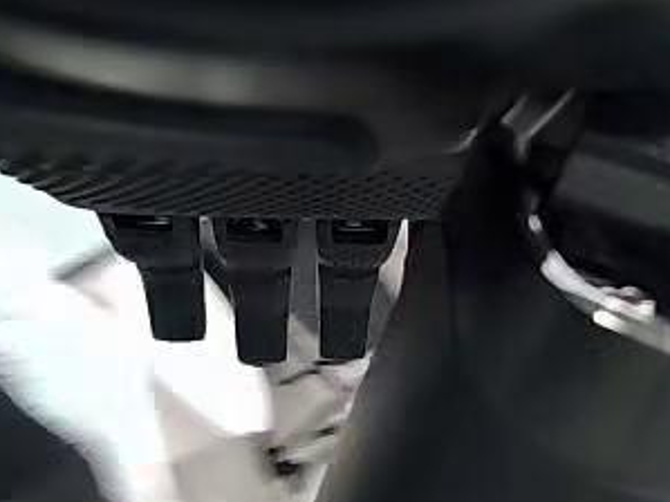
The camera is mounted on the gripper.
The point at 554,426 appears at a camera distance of 3 inches.
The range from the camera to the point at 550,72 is 2 inches.
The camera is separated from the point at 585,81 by 2 inches.
